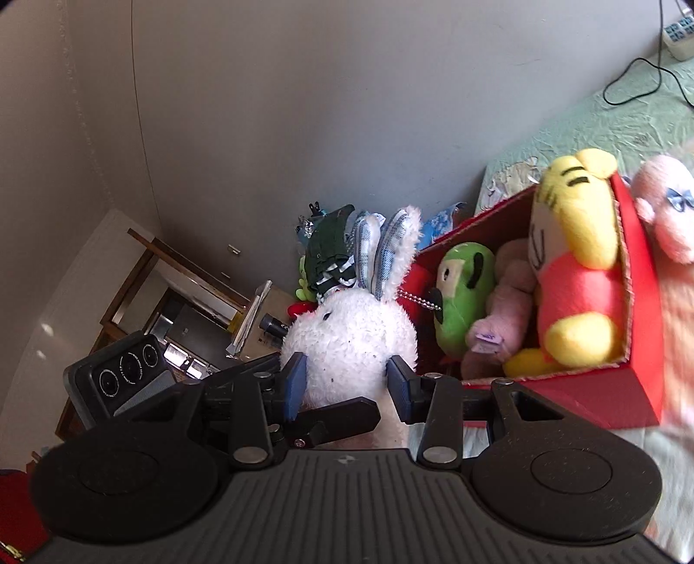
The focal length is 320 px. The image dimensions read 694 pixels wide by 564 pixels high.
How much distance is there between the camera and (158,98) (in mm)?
944

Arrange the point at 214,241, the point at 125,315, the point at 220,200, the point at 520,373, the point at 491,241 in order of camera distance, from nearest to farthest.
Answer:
the point at 520,373 < the point at 491,241 < the point at 220,200 < the point at 214,241 < the point at 125,315

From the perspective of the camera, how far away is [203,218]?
1.687m

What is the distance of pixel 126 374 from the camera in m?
0.174

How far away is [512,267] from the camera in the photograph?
0.267 meters

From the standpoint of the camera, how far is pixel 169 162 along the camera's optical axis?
132.1 cm

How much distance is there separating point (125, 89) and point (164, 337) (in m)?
3.683

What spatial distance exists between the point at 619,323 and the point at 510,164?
0.567 meters

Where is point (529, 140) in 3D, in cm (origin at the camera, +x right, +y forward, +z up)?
(38.1, 55.9, 29.9)

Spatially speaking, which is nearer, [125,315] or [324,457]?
[324,457]

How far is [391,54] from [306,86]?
25.7 cm

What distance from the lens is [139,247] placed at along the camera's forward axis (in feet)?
7.921

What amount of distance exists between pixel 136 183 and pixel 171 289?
269.2cm

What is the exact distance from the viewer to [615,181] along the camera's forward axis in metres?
0.169

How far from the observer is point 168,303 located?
4010mm

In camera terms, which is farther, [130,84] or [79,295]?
[79,295]

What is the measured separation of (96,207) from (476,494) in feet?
9.746

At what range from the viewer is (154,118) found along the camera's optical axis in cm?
105.9

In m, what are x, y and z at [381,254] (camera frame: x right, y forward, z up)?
(0.016, 0.161, 0.014)

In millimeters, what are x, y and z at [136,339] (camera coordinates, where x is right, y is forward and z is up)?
(-154, 197, -41)

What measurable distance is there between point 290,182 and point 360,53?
1.918 ft

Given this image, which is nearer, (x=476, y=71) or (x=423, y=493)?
(x=423, y=493)

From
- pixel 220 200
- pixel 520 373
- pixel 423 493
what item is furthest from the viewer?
pixel 220 200
